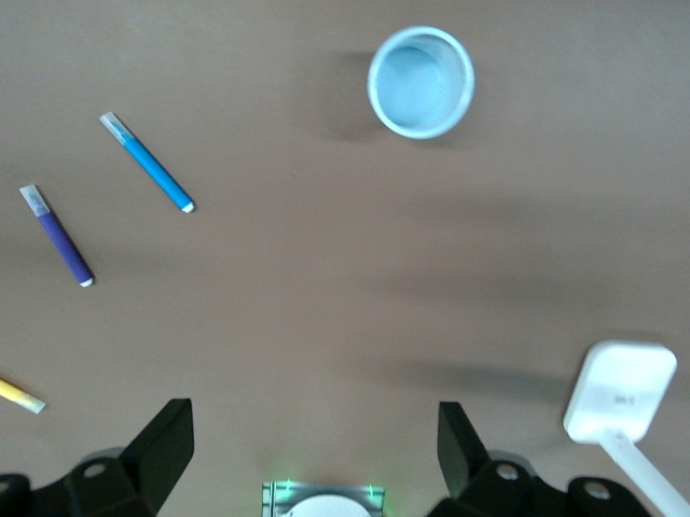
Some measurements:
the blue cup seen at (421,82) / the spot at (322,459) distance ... 54.6 cm
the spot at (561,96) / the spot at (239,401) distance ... 56.6 cm
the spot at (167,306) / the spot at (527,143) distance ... 48.6 cm
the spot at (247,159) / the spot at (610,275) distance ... 47.9 cm
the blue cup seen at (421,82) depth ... 44.5 cm
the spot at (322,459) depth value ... 63.9 cm
